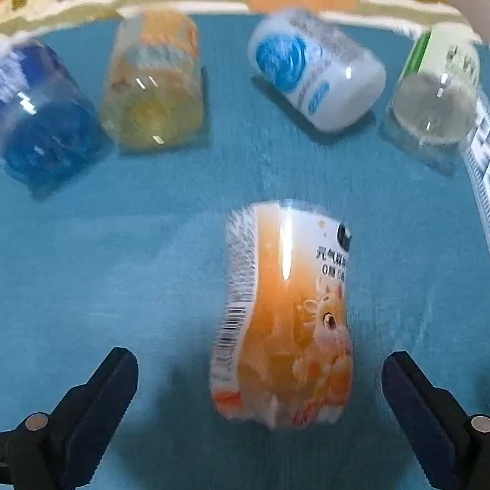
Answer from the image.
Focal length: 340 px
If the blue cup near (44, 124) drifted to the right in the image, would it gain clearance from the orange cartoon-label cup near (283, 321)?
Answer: no
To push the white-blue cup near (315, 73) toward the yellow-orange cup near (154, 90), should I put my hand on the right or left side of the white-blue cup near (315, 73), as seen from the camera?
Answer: right
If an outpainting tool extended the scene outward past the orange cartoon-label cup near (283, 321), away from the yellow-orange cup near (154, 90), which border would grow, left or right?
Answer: right
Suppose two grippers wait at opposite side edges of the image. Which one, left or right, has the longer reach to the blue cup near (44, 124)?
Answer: right
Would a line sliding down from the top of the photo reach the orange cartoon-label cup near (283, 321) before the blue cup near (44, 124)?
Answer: no
